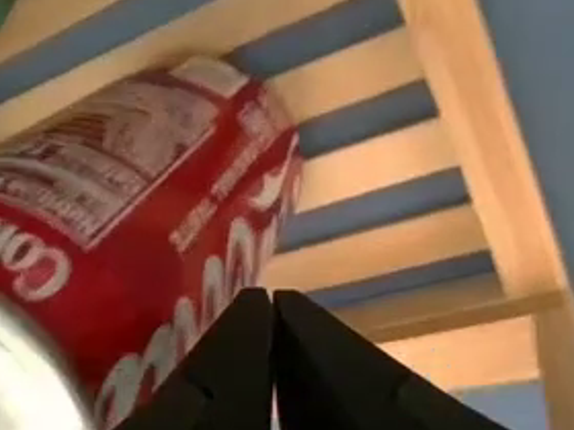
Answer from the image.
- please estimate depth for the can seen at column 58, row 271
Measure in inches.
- Close to 4 inches.
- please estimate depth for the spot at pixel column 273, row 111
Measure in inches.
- Close to 7 inches.
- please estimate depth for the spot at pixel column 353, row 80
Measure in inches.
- Close to 8 inches.
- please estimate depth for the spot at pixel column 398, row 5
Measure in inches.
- Close to 7 inches.
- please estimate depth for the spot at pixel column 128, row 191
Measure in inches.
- Close to 5 inches.
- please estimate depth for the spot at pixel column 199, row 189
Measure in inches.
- Close to 6 inches.
